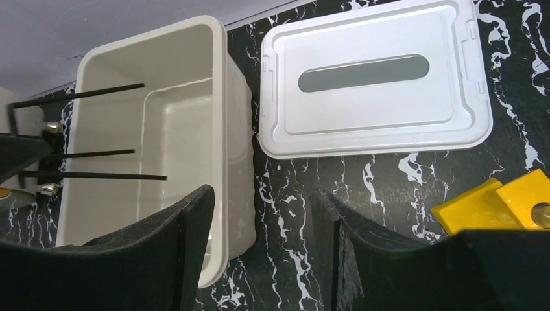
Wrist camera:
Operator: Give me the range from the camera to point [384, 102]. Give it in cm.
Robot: 36.6 cm
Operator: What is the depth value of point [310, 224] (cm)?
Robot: 37.7 cm
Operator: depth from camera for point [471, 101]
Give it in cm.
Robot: 33.5 cm
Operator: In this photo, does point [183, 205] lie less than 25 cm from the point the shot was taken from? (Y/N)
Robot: Y
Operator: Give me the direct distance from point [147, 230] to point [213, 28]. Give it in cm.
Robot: 28.1 cm
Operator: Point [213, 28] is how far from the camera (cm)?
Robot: 31.0 cm
